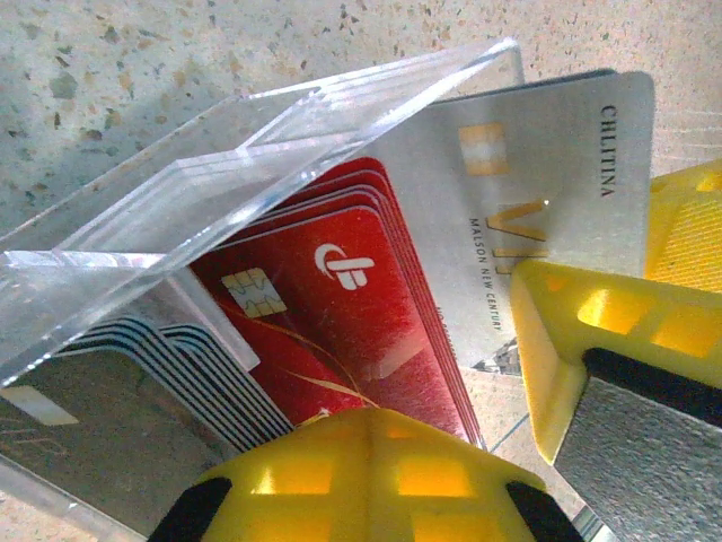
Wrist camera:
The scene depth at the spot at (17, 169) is 85 mm.
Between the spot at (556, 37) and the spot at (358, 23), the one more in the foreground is the spot at (358, 23).
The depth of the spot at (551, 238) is 94 mm.
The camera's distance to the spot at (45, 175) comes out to 88 mm.
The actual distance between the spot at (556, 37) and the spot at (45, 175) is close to 211 mm.
